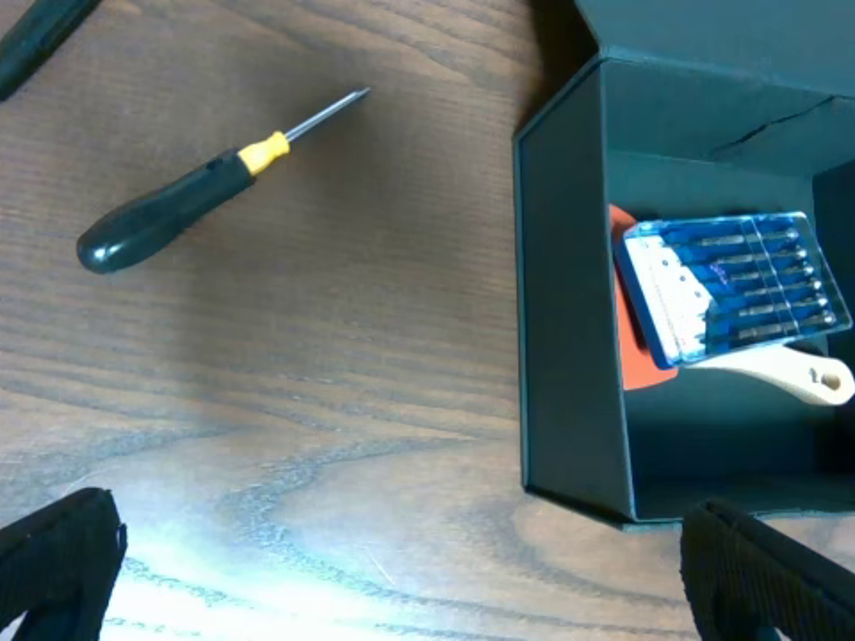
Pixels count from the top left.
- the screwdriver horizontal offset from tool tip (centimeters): 10.6 left
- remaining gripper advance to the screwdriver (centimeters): 15.9
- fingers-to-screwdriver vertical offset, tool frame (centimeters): 0.5 up
